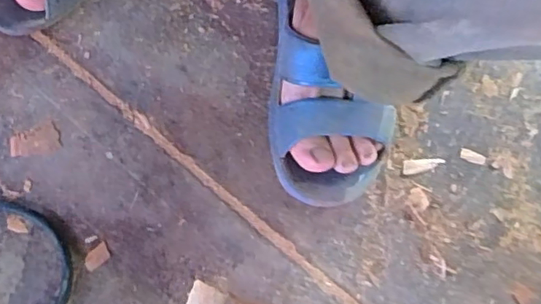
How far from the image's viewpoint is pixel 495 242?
1.700ft

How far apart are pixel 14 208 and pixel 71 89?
112 mm

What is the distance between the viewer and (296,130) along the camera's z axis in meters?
0.449

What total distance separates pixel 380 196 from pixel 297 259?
9.3 centimetres

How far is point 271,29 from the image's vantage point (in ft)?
1.656

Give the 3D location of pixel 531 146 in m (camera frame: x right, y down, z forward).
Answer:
(0.223, -0.007, 0.549)

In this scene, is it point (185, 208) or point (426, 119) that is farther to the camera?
point (426, 119)

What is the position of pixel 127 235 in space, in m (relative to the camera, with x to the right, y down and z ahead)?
(-0.118, 0.069, 0.436)

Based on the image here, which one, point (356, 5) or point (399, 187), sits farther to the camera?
point (399, 187)

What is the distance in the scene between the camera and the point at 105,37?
463 millimetres

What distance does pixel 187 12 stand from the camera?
48.7 cm

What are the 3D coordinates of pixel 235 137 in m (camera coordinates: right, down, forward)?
(-0.033, -0.013, 0.477)

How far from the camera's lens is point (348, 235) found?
19.09 inches

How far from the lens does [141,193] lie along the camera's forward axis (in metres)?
0.444

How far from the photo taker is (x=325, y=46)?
1.267 feet

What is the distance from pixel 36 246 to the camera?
1.363 feet

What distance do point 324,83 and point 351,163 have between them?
66mm

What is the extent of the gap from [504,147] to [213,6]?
288 millimetres

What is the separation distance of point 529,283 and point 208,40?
1.099 ft

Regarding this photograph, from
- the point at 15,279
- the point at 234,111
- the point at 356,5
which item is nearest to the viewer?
the point at 356,5

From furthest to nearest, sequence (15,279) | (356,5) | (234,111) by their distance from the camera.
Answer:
(234,111), (15,279), (356,5)

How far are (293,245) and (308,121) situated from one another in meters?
0.104

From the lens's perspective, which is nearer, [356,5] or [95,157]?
[356,5]
